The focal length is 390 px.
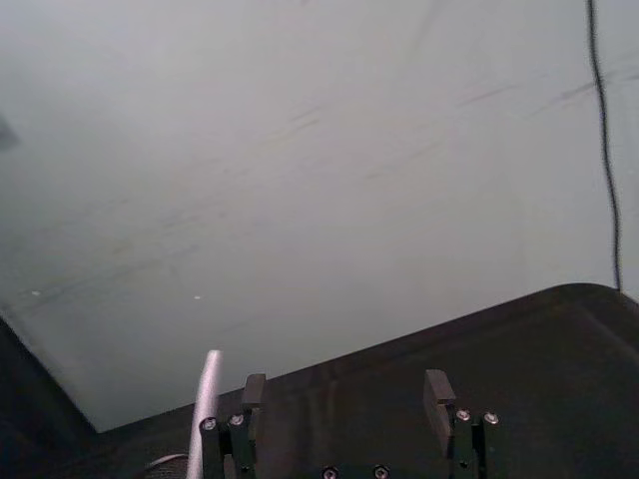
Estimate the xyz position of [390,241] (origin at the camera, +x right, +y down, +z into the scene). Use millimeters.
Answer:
(139, 3, 757)

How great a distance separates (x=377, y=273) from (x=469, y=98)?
35.8cm

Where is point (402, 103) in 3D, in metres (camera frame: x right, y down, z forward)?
(0.144, -0.235, 0.671)

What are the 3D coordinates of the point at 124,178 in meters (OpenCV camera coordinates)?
(-0.364, -0.117, 0.733)

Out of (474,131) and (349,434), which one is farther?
(474,131)

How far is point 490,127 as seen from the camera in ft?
2.226

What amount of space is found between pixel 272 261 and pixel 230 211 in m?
0.129

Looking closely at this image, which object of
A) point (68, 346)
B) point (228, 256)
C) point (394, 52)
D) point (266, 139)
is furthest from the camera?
point (68, 346)

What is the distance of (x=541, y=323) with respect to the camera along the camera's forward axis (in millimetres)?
407

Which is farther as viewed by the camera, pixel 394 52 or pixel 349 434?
pixel 394 52

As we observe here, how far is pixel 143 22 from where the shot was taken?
25.22 inches

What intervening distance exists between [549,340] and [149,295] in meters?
0.725

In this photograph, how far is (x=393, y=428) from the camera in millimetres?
368

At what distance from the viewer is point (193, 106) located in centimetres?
68.5

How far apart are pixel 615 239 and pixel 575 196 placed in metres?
0.107

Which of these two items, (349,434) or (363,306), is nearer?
(349,434)

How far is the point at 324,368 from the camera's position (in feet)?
1.583

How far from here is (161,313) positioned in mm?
831

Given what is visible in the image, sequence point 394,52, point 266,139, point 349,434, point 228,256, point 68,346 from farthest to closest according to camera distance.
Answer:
1. point 68,346
2. point 228,256
3. point 266,139
4. point 394,52
5. point 349,434

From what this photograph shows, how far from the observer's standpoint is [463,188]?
71.6cm

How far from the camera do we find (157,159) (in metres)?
0.719

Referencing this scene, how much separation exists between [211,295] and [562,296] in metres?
0.624

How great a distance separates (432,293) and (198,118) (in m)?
0.557
